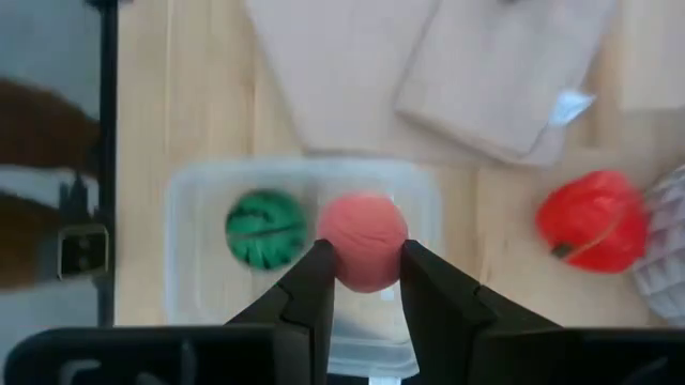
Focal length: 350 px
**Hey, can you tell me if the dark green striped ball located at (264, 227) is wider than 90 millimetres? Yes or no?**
No.

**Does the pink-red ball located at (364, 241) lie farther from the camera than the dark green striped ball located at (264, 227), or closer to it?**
Closer.

